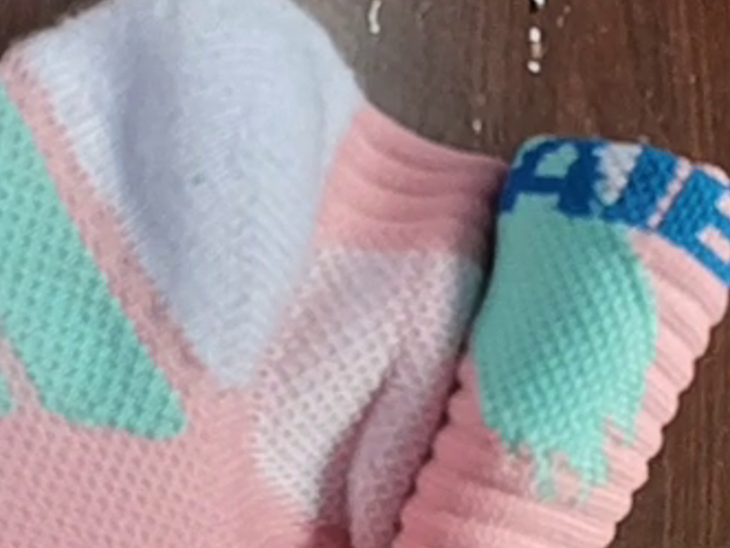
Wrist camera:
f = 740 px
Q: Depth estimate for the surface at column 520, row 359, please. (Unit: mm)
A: roughly 80 mm
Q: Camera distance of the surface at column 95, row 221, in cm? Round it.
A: roughly 7 cm
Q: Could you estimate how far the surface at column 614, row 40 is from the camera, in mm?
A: roughly 132 mm
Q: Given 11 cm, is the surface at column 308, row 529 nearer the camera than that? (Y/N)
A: Y
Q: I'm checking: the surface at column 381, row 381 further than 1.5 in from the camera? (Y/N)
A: Y
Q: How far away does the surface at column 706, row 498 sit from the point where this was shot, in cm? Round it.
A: roughly 15 cm
